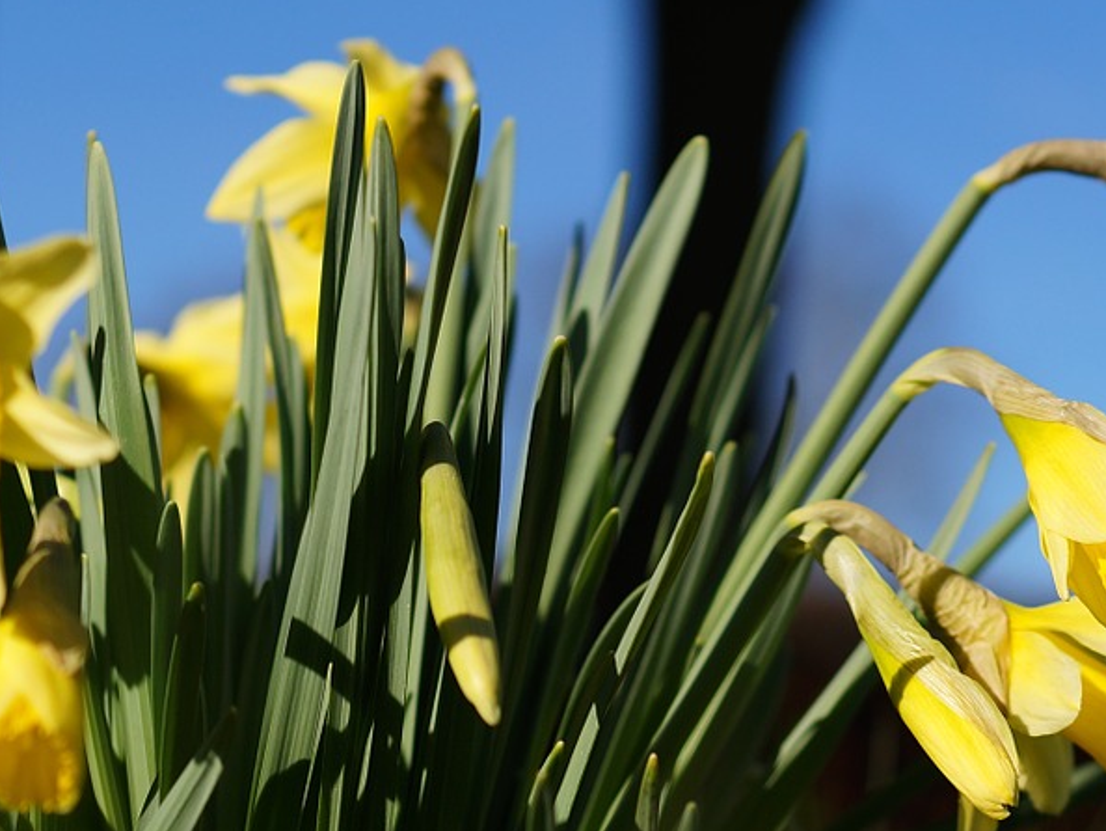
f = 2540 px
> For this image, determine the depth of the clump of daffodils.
About 37.7 centimetres
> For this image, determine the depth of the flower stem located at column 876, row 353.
About 41.7 centimetres
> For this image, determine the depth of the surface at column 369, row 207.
About 37.5 centimetres
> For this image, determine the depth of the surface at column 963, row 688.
About 36.1 centimetres
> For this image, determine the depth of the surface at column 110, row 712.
About 38.9 centimetres
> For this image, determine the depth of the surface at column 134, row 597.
About 38.0 centimetres
